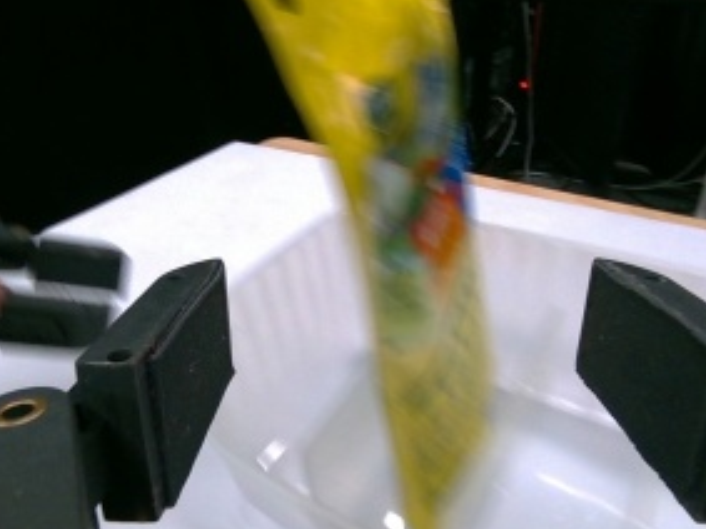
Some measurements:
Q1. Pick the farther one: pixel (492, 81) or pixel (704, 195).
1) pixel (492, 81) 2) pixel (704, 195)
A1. 1

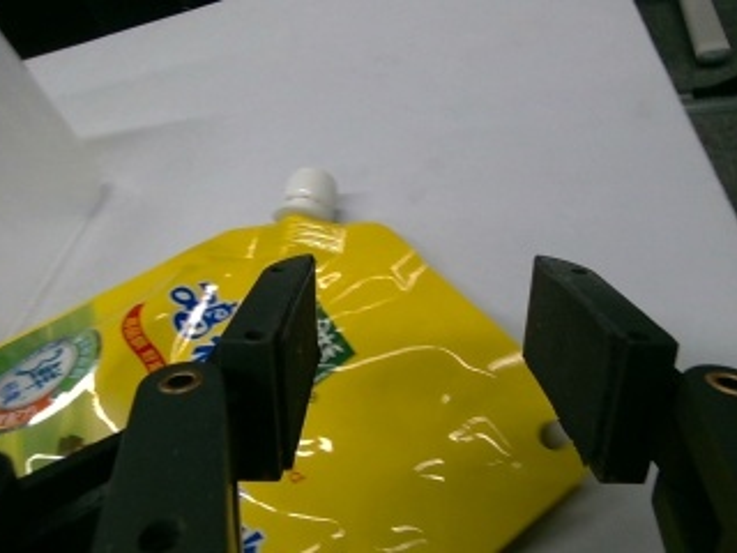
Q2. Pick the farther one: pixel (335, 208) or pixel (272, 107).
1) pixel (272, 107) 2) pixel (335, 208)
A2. 1

